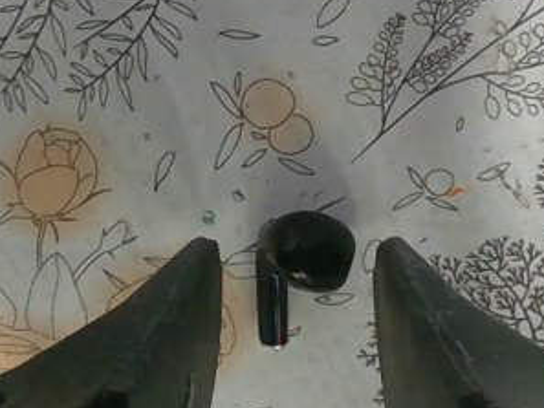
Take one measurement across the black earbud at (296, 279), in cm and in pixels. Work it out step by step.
Real size ≈ 1.8 cm
Edges: (257, 279), (345, 279)
Apparent size = 345 - 257 = 88 px
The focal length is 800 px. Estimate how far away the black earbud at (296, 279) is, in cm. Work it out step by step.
Distance from the camera = focal length * real size / apparent size = 800 * 1.8 / 88 = 16.4 cm
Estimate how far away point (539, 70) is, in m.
0.148
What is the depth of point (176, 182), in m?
0.155
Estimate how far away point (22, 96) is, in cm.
15.0
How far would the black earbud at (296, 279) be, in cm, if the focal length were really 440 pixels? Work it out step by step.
Distance from the camera = focal length * real size / apparent size = 440 * 1.8 / 88 = 9.0 cm
